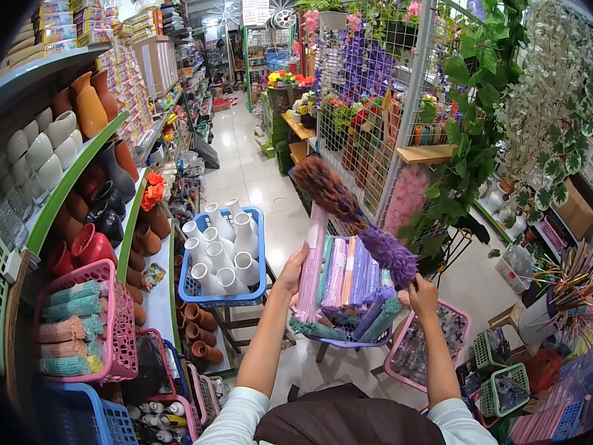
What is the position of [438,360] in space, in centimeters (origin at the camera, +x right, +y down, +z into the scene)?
(30.7, 30.5, 36.0)

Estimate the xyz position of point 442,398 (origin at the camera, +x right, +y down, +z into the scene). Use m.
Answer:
(0.301, 0.374, 0.296)

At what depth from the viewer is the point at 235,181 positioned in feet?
8.069

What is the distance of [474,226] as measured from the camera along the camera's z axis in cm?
183.1

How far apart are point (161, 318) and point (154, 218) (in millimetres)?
508

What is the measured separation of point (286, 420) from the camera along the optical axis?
22.4cm

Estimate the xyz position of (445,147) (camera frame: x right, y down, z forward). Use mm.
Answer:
(610, -312, 760)

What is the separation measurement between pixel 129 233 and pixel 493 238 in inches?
112.90

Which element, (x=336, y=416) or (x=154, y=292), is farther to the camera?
(x=154, y=292)

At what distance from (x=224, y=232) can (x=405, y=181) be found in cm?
74.7

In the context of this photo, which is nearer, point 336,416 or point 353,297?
point 336,416

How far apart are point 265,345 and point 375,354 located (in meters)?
1.134

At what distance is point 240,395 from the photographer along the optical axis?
1.008 ft

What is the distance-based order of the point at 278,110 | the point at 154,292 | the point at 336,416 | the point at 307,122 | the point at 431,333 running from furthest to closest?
the point at 278,110 → the point at 307,122 → the point at 154,292 → the point at 431,333 → the point at 336,416

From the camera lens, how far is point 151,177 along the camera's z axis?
98.4 centimetres

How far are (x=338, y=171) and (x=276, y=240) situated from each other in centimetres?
93.0

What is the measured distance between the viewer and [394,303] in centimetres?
56.3

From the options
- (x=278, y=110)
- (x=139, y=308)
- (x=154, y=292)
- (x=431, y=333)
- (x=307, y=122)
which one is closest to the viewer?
(x=431, y=333)

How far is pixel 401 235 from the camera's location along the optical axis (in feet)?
3.142

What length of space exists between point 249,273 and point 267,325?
35.8cm

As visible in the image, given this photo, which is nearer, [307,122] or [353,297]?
[353,297]

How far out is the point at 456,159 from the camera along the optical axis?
661 mm

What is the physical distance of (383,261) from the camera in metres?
0.467
